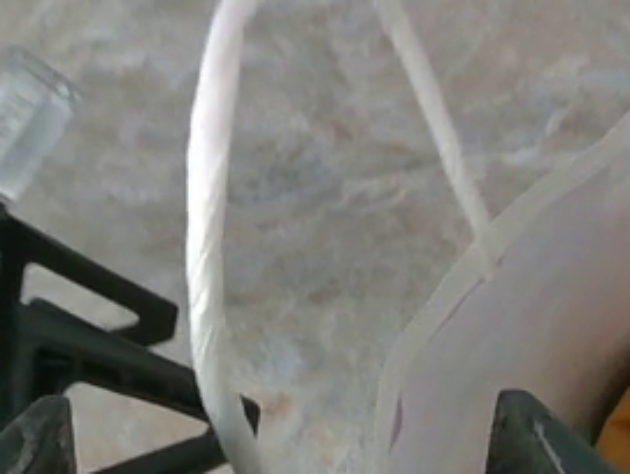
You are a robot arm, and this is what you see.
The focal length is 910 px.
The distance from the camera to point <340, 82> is 53 centimeters.
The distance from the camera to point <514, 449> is 9 centimeters.
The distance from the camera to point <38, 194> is 53 centimeters.
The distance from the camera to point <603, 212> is 22 centimeters.
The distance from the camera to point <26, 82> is 25 centimeters.
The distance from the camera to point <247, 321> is 47 centimeters.
